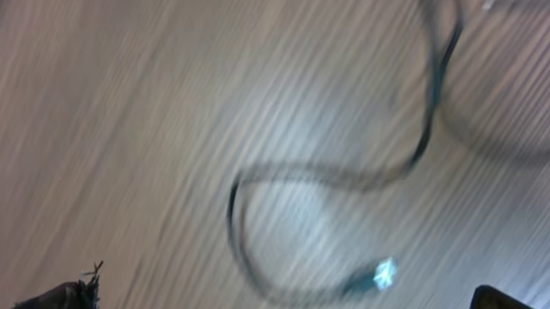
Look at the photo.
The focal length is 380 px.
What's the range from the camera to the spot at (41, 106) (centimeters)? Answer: Its depth is about 38.0 cm.
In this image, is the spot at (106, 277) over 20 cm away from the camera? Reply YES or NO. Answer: YES
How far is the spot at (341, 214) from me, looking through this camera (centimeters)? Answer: Approximately 31.3 cm.
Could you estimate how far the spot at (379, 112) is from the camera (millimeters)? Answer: I'd estimate 304 mm.
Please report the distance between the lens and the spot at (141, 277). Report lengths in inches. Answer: 14.1 in from the camera.
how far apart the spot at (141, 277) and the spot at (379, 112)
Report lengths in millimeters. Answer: Approximately 263 mm.
